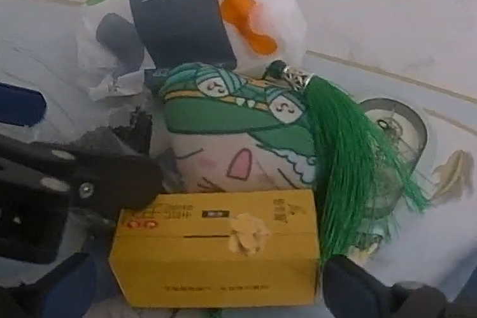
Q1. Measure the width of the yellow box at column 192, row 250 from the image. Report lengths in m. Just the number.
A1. 0.042

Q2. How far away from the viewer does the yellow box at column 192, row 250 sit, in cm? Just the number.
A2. 15.7

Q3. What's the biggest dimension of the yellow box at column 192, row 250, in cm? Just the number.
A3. 7.1

